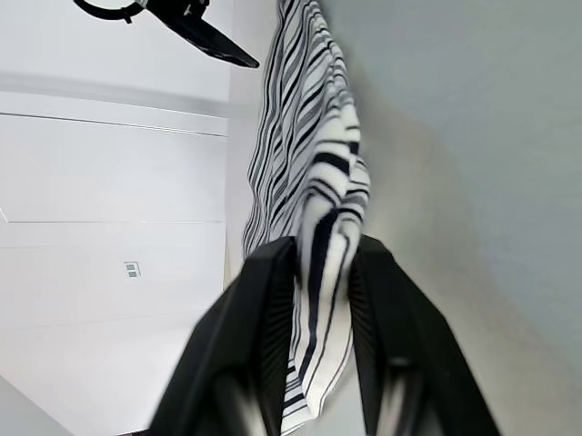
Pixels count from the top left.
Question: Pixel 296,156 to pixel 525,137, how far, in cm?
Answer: Around 11.5 centimetres

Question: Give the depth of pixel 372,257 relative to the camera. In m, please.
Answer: Around 0.069 metres

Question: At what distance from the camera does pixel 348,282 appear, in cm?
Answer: Around 7.6 centimetres

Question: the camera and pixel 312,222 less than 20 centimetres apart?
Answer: Yep

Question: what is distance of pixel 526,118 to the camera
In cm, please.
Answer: Around 7.8 centimetres

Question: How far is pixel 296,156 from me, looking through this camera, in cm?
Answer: Around 17.0 centimetres

